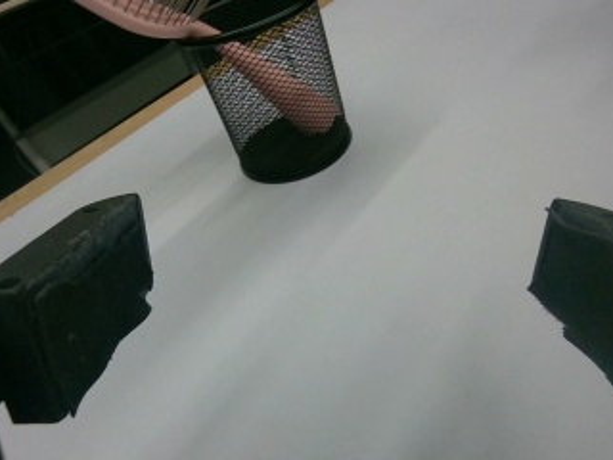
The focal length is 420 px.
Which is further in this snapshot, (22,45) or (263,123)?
(22,45)

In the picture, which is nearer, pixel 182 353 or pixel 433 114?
pixel 182 353

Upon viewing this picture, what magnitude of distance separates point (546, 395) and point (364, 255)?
98 mm

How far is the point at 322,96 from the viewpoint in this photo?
0.26 m

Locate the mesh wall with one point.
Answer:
[284, 87]

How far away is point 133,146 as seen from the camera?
1.295ft

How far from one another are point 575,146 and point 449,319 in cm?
13.4

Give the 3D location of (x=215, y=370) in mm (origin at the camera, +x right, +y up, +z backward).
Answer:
(-40, -63, -185)

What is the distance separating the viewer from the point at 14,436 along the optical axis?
7.46 inches

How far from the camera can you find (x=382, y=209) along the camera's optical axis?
233mm

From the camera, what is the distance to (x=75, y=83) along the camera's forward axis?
1.63 meters

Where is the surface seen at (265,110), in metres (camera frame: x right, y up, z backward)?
(-0.024, 0.071, -0.248)

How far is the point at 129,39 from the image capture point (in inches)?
67.36

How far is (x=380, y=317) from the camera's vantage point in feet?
0.60

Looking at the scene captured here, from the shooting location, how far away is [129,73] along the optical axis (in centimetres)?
168.6

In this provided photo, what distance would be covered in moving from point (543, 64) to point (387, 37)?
0.538ft

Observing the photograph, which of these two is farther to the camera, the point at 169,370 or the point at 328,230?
the point at 328,230

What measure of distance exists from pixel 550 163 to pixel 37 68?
1803 millimetres
